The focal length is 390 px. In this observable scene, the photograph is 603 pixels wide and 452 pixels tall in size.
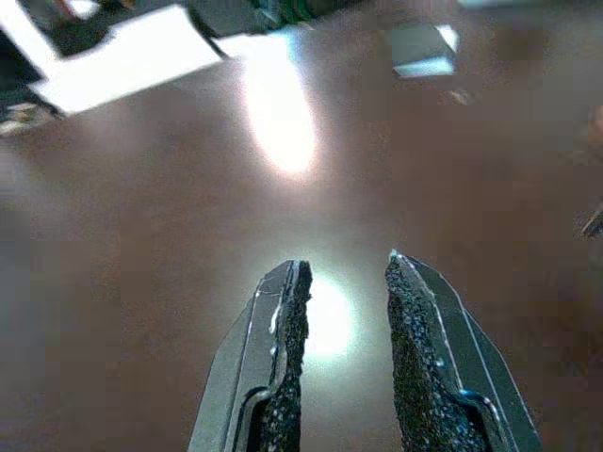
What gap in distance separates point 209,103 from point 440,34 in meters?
0.25

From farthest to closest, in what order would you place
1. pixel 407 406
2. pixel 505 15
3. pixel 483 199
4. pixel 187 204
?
1. pixel 505 15
2. pixel 187 204
3. pixel 483 199
4. pixel 407 406

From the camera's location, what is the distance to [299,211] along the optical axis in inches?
10.99

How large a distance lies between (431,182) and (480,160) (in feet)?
0.12

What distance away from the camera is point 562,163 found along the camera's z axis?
24.6 centimetres

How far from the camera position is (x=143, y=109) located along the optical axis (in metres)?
0.45

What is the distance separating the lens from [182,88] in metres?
0.46

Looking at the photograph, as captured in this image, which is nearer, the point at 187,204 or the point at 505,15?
the point at 187,204

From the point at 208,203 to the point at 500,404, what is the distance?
27.4cm

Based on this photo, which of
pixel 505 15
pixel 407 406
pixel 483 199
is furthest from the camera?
pixel 505 15

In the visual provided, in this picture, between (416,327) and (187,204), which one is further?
(187,204)

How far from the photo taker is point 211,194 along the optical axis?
316 mm

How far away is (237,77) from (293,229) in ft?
0.83

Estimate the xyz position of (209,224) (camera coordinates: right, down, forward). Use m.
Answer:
(-0.072, 0.000, 0.293)

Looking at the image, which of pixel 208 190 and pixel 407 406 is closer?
pixel 407 406

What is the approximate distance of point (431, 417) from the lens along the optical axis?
67mm

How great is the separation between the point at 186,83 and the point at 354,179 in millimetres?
291

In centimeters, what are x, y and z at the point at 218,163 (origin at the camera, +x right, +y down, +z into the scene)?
(-7.7, -5.5, 34.2)

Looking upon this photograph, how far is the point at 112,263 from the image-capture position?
0.29m

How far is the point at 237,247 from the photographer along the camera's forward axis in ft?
0.89

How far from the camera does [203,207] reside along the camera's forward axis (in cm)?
30.8

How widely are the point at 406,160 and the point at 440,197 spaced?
0.148 ft

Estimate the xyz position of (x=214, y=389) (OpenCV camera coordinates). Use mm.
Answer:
(-16, 29, 68)
